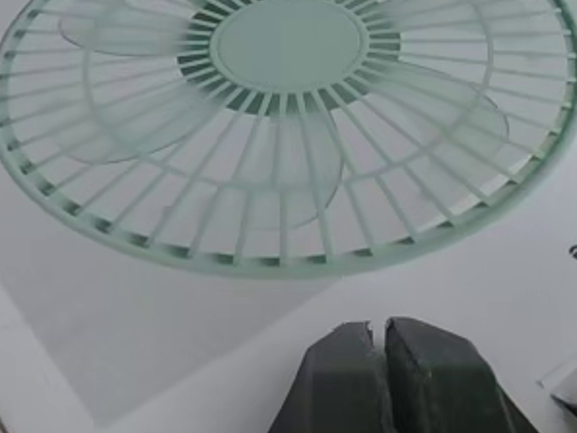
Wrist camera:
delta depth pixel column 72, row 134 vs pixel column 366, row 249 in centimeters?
2.0 cm
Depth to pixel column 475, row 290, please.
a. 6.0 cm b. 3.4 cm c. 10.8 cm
c
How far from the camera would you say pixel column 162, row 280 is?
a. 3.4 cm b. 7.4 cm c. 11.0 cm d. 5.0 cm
c
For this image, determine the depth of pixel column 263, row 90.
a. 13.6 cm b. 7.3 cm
a
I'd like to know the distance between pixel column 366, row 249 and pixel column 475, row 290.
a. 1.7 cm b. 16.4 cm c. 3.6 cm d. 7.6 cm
a
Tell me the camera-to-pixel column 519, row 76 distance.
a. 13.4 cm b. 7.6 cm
a
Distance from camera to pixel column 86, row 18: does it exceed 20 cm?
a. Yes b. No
b
